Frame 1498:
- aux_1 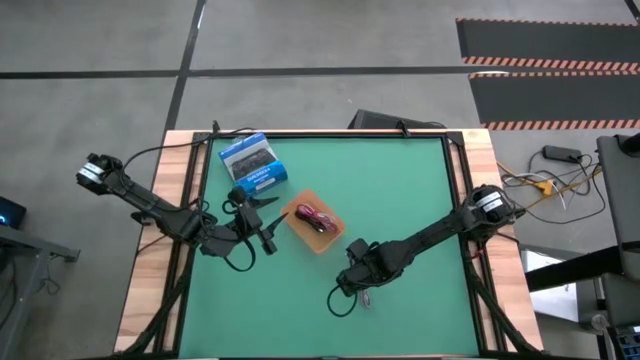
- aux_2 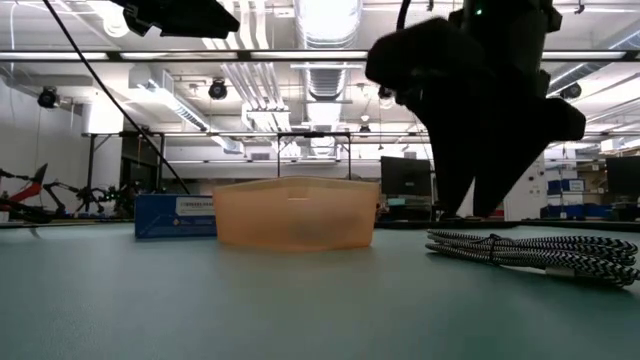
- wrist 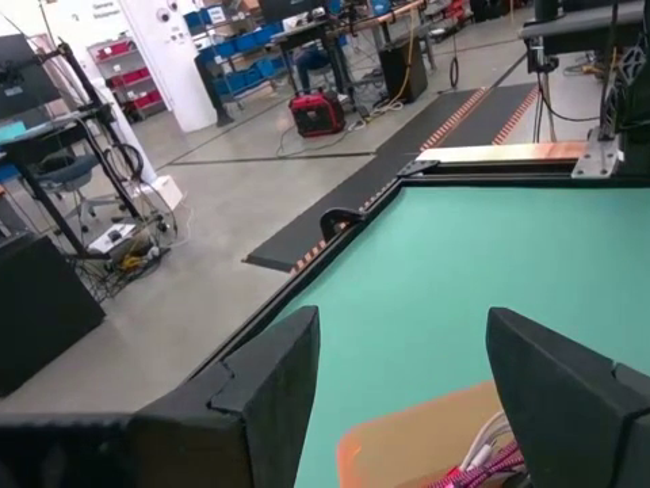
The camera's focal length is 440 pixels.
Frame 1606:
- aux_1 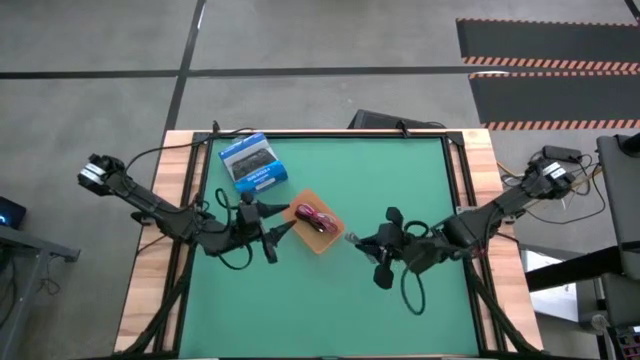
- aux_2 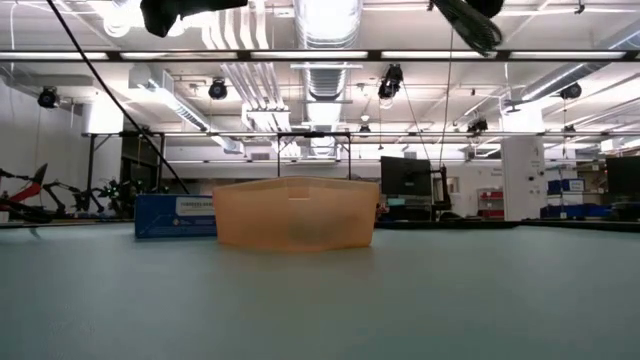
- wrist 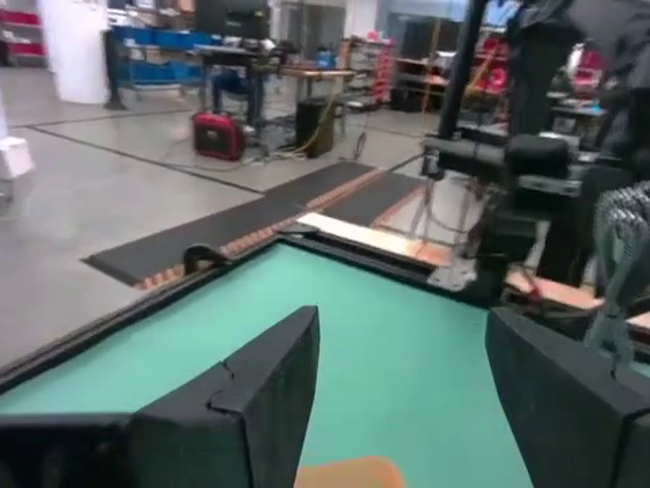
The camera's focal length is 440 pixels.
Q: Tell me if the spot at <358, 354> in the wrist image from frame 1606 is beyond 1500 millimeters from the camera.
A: no
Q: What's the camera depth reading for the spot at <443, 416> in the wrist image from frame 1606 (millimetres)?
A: It's roughly 527 millimeters from the lens.
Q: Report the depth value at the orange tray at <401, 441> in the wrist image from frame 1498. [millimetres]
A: I'd estimate 327 millimeters.
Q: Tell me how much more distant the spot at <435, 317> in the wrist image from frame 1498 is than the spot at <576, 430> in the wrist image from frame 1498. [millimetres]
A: Something like 469 millimeters.
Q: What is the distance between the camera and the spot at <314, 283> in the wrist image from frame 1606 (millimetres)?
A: Looks like 796 millimeters.
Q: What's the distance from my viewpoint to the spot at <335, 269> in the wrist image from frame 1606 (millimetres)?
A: 861 millimeters.
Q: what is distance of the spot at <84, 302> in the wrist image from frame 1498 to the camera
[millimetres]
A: I'd estimate 2634 millimeters.
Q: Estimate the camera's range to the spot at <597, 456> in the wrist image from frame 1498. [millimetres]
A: Its depth is about 61 millimeters.
